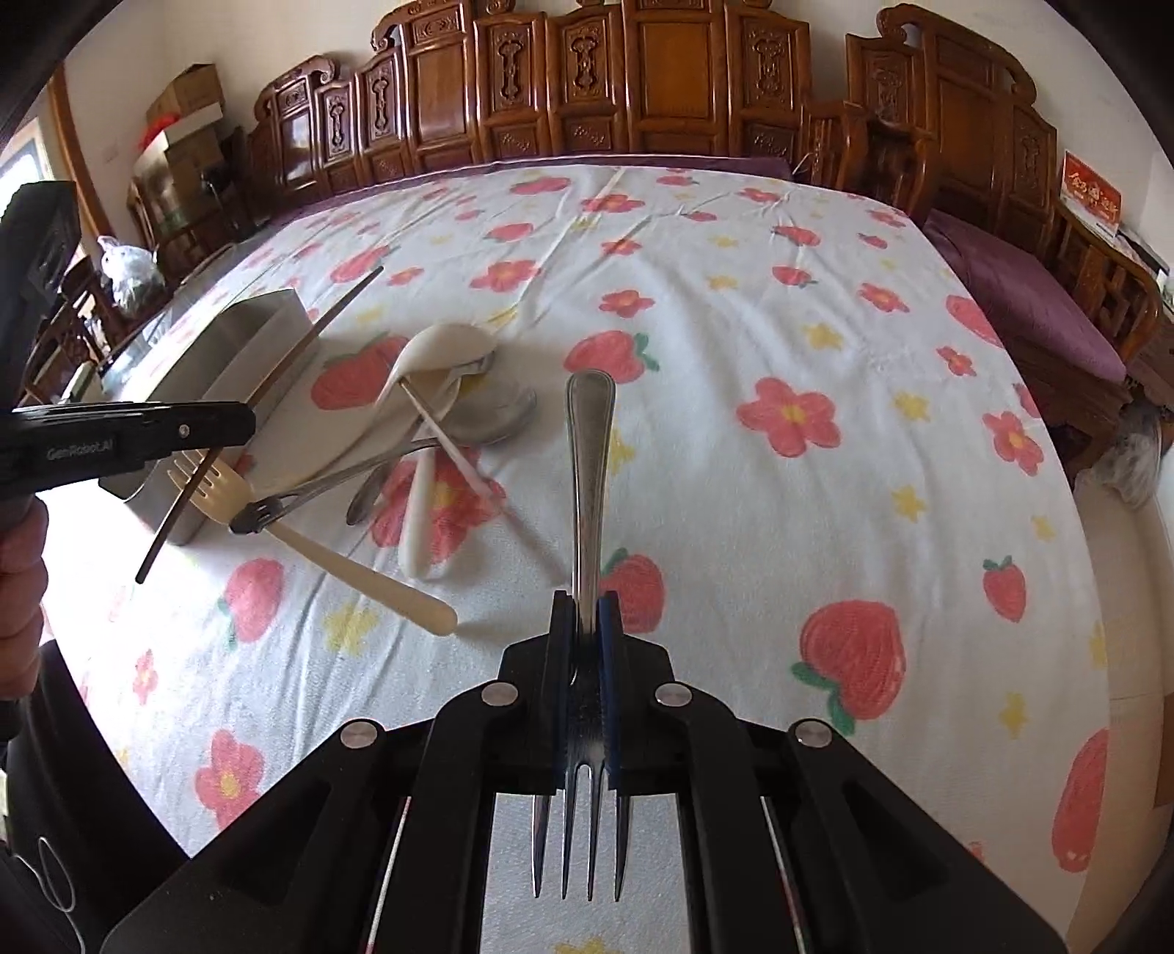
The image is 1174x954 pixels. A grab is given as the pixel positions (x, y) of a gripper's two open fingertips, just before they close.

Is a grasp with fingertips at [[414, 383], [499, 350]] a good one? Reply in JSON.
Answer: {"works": false, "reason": "finger_hits_object"}

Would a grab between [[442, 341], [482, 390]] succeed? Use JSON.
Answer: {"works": true}

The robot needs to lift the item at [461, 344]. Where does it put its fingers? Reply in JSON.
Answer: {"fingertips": [[405, 418], [501, 338]]}

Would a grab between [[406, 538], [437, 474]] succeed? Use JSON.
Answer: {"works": false, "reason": "slips"}

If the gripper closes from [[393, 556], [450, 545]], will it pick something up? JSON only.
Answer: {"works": false, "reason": "slips"}

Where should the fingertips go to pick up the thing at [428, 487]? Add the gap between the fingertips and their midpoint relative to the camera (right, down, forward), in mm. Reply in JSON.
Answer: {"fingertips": [[393, 505], [453, 499]], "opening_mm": 32, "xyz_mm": [-76, 4, 204]}

